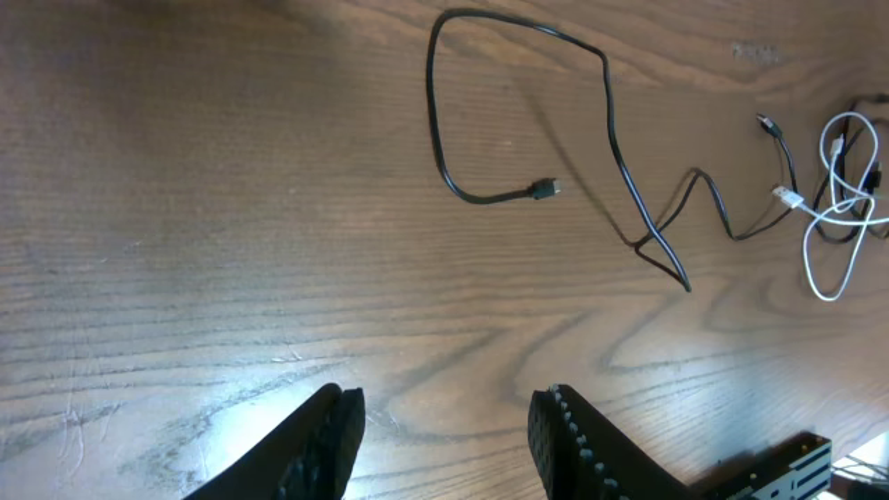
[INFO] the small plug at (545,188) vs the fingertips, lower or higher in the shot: higher
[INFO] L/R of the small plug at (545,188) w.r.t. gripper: right
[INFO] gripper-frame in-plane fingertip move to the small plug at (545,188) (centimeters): right by 6.9 and down by 2.9
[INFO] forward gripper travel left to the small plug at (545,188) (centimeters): 23.5
